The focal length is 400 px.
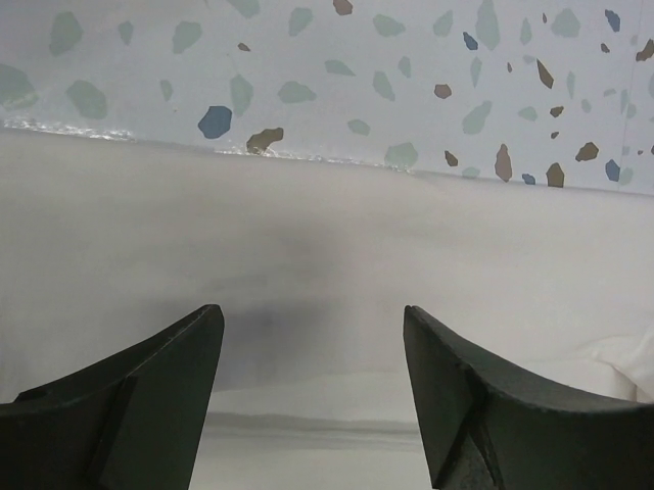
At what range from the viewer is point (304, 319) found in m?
0.192

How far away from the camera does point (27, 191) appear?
0.150m

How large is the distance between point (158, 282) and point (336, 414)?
0.359 feet

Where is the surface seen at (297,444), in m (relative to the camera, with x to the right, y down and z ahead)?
(-0.018, 0.098, 0.198)

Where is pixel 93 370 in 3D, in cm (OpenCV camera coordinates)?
(-5.2, 2.7, 8.6)

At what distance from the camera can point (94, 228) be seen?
0.521 feet

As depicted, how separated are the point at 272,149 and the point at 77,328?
0.362ft

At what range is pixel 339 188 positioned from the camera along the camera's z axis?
7.58 inches

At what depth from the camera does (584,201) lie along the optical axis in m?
0.247

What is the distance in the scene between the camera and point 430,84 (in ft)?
0.668

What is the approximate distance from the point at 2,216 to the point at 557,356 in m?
0.298

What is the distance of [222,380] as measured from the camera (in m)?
0.182

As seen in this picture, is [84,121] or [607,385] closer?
[84,121]

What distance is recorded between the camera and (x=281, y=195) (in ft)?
0.601

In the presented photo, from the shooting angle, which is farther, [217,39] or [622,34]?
[622,34]

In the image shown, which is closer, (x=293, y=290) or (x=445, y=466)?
(x=445, y=466)

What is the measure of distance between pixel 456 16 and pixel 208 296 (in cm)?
18.7
